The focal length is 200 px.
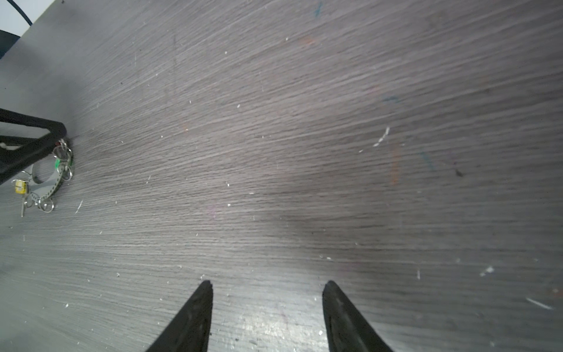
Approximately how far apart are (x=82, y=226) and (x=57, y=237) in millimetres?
70

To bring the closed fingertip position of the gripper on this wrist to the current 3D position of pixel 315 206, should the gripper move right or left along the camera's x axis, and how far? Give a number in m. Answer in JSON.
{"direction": "right", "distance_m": 0.030}

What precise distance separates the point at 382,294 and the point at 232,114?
147mm

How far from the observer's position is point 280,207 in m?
0.133

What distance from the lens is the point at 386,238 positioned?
0.105m

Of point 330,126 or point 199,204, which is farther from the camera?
point 199,204

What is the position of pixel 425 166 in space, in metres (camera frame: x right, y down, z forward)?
(0.080, -0.006, 0.100)

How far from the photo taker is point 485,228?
89 millimetres

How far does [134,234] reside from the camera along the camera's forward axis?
199mm

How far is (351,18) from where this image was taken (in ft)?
0.398

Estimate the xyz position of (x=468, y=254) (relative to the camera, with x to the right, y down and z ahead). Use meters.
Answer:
(0.093, 0.033, 0.091)

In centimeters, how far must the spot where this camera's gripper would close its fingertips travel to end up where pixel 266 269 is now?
4.1

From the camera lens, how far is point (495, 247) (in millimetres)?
87

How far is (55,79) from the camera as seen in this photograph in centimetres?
31.4

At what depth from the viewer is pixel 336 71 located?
4.85 inches

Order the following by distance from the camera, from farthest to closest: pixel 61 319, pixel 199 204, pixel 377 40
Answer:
pixel 61 319 → pixel 199 204 → pixel 377 40

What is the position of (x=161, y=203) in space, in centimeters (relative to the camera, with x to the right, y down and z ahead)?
(-10.0, 2.2, 18.5)

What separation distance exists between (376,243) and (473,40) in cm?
10.5

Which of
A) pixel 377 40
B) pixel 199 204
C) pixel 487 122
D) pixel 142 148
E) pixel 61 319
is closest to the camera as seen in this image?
pixel 487 122

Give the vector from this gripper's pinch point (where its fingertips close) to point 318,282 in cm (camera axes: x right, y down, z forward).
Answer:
(3.1, 0.9, 2.4)

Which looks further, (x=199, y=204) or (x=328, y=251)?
(x=199, y=204)

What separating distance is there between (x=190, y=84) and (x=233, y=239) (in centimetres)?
13.4

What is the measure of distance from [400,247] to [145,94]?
254 millimetres

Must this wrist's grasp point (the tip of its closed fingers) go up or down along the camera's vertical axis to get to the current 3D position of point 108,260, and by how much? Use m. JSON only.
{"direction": "down", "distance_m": 0.033}

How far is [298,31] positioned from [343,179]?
10.1 cm

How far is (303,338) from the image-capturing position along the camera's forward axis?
0.120m

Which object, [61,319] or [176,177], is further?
[61,319]
